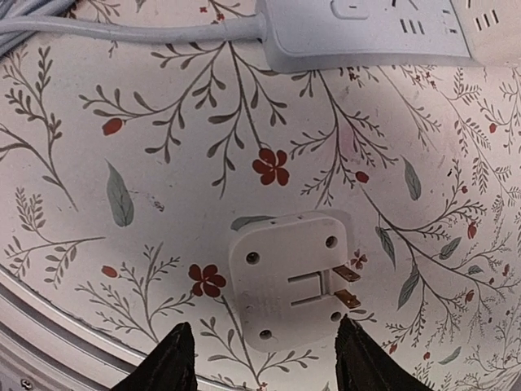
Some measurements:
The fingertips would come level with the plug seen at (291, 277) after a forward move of 3cm.
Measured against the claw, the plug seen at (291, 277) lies right.
